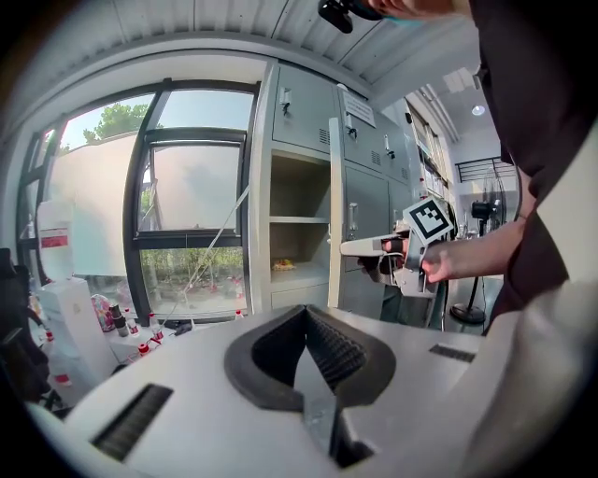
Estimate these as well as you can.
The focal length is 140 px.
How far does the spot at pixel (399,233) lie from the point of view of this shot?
212 millimeters
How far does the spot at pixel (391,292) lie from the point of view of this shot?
814 millimeters
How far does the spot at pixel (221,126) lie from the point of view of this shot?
898 millimeters
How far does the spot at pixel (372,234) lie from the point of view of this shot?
588 millimeters
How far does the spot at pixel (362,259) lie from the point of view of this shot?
283 millimeters
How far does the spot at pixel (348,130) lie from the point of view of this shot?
513 millimeters
